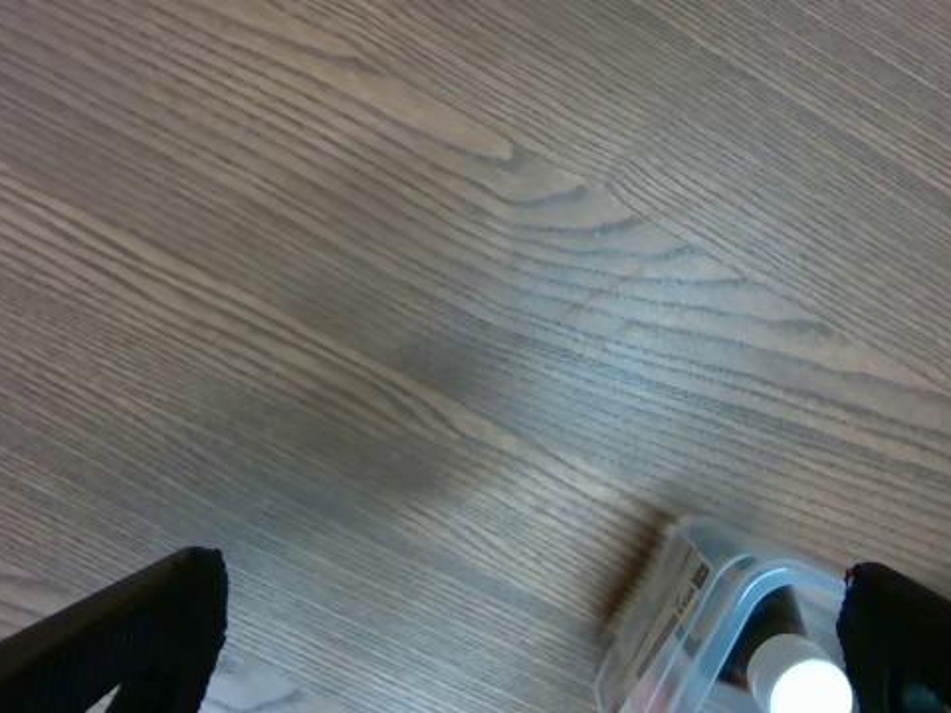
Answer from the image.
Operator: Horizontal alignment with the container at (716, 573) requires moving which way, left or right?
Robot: Right, no doubt.
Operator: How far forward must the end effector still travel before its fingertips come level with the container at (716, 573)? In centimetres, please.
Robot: 12.2 centimetres forward.
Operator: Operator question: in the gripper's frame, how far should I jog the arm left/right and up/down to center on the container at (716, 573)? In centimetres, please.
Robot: The gripper should go 7.4 centimetres right and 11.8 centimetres down.
